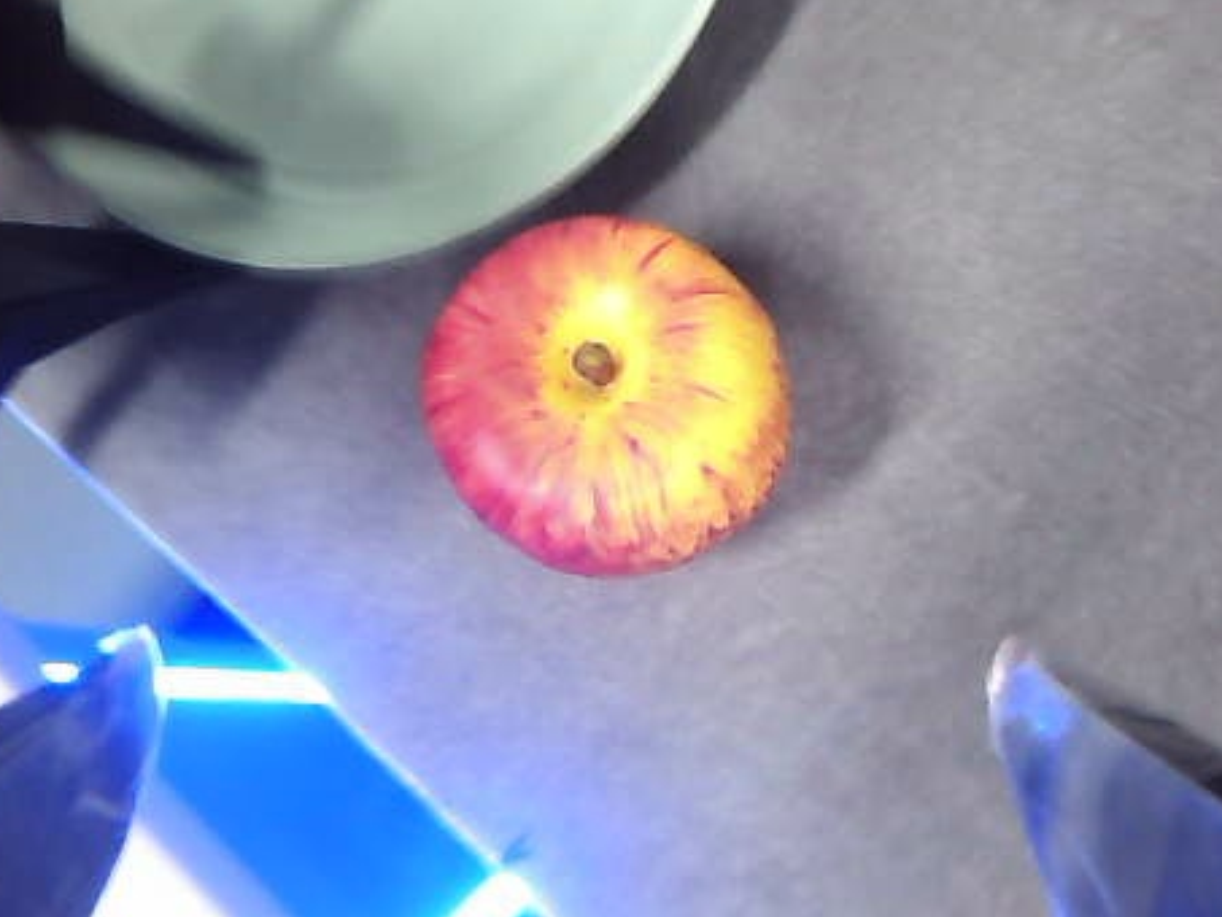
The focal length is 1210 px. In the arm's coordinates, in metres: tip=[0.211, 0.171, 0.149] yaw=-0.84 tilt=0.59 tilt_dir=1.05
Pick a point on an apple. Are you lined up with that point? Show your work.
Apple: pixel (602, 384)
Where the gripper would land: (708, 672)
Offset right in the picture ≈ -0.013 m
Offset up in the picture ≈ 0.052 m
Picture right, in the arm's axes = (cos(yaw), sin(yaw)) = (cos(-0.84), sin(-0.84)) = (0.667, -0.745)
Picture up, in the arm's axes = (-sin(yaw), cos(yaw)) = (0.745, 0.667)
Move = offset right × picture right + offset up × picture up = -0.013 × (0.667, -0.745) + 0.052 × (0.745, 0.667) = (0.030, 0.044) m
Goal = tip + move = (0.211, 0.171) + (0.030, 0.044) = (0.241, 0.215) m
Distance to move = √(0.030² + 0.044²) = 0.053 m
Lined up (within 0.02 m)? 0.053 ≥ 0.02, so no
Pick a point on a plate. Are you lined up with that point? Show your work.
Plate: pixel (430, 1)
Where the gripper would land: (708, 672)
Offset right in the picture ≈ -0.068 m
Offset up in the picture ≈ 0.163 m
Picture right, in the arm's axes = (cos(yaw), sin(yaw)) = (cos(-0.84), sin(-0.84)) = (0.667, -0.745)
Picture up, in the arm's axes = (-sin(yaw), cos(yaw)) = (0.745, 0.667)
Move = offset right × picture right + offset up × picture up = -0.068 × (0.667, -0.745) + 0.163 × (0.745, 0.667) = (0.076, 0.159) m
Goal = tip + move = (0.211, 0.171) + (0.076, 0.159) = (0.287, 0.330) m
Distance to move = √(0.076² + 0.159²) = 0.176 m
Lined up (within 0.02 m)? 0.176 ≥ 0.02, so no
